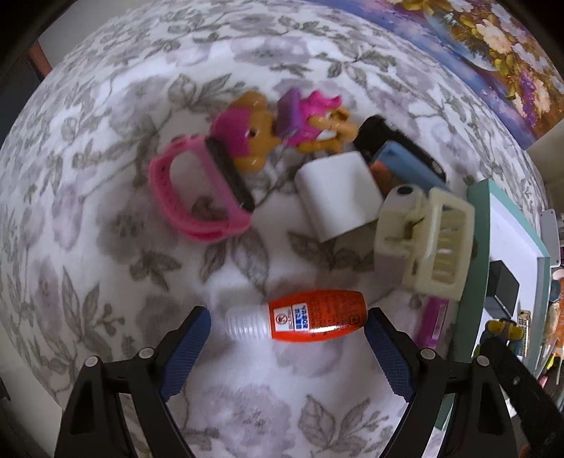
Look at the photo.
* **the grey-and-white floral cloth located at (177, 80) camera depth:** 13.0cm
* **the orange glue bottle located at (324, 314) width (real):** 2.4cm
* **the orange glue bottle located at (324, 314) camera range:** 9.9cm
